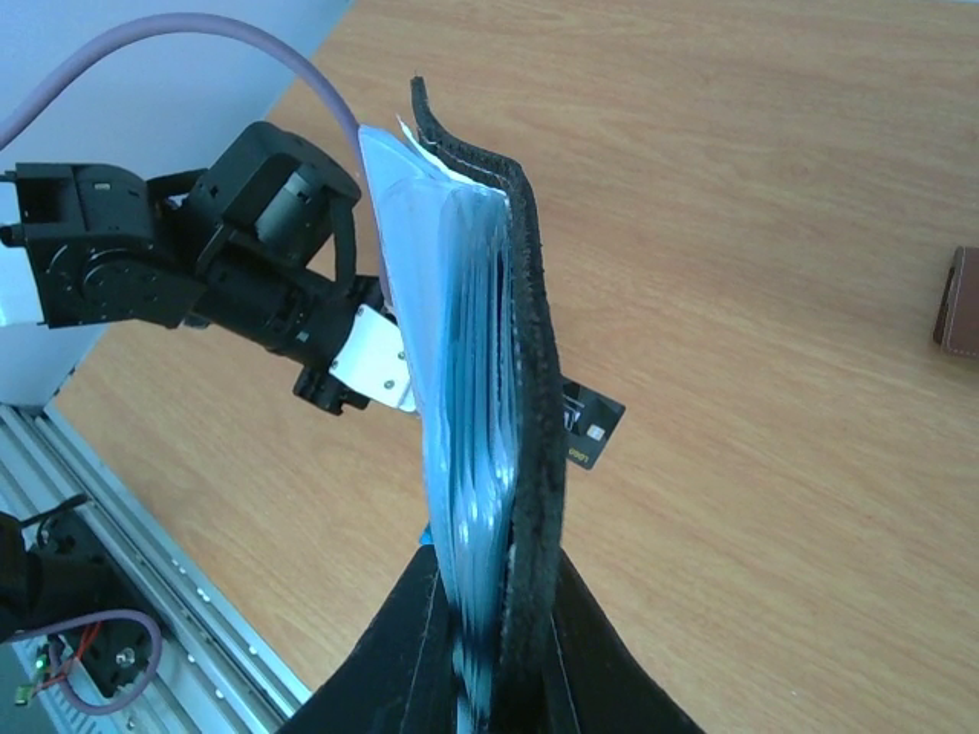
Input: If we want the black card at 592,413 and the dark brown wallet at 956,328 less likely to touch, which way should the dark brown wallet at 956,328 be nudged sideways in the picture, right or left?
Output: right
Input: If I put my fingers on the right side of the black card at 592,413, from the camera's view, are they between the black card at 592,413 and the dark brown wallet at 956,328?
Output: yes
